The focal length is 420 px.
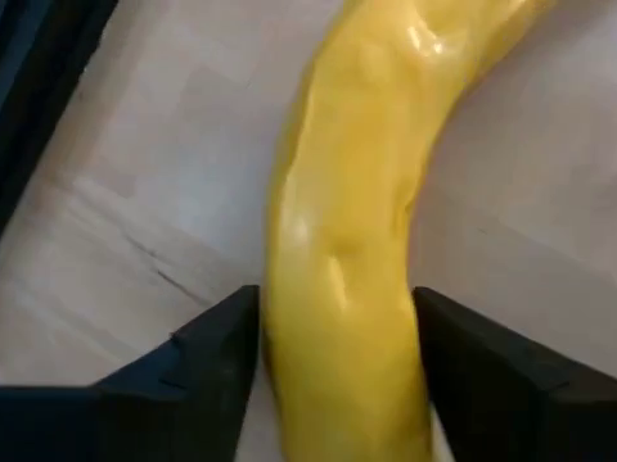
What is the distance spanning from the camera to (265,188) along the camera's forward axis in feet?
0.40

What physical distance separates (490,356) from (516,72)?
0.08 metres

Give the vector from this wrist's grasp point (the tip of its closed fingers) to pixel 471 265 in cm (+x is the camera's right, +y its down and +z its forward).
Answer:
(3.4, -1.1, 0.1)

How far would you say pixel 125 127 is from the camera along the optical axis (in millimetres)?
129

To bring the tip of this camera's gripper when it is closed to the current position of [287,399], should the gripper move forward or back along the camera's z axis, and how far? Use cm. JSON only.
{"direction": "back", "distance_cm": 2.3}

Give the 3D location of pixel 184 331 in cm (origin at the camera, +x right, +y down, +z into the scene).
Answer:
(-2.3, 1.9, 7.7)

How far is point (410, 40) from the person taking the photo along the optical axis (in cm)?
8.3

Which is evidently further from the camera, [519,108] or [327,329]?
[519,108]

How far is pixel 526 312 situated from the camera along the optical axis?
108 millimetres

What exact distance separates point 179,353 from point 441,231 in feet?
0.24

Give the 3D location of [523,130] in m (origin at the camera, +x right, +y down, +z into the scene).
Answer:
(0.056, -0.026, 0.109)

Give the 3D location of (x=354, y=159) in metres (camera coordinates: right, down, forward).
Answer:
(0.009, -0.014, 0.082)

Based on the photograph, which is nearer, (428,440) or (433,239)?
(428,440)

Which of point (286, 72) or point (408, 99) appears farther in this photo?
point (286, 72)

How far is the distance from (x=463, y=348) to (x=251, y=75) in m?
0.09

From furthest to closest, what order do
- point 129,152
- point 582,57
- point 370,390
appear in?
point 129,152
point 582,57
point 370,390

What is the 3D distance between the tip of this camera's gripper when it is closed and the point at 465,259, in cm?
3.5

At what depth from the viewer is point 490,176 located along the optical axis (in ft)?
0.36

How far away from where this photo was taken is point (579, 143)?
0.11 m

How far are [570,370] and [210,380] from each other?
0.185ft

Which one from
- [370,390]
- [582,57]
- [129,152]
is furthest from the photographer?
[129,152]

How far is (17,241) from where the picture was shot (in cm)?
13.5

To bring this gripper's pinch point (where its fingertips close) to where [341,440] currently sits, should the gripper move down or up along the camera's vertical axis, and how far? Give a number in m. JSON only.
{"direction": "down", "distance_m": 0.022}

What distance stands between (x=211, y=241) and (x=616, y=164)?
11.0cm

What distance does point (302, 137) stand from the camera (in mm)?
84

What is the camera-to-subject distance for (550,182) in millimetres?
107

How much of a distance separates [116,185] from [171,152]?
0.02 metres
